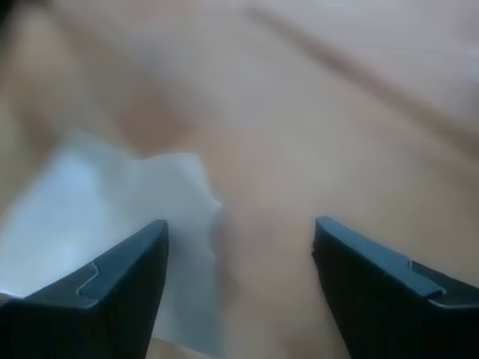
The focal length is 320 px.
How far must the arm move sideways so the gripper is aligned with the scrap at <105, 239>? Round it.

left by 0.05 meters

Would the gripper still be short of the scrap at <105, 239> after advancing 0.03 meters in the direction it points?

no

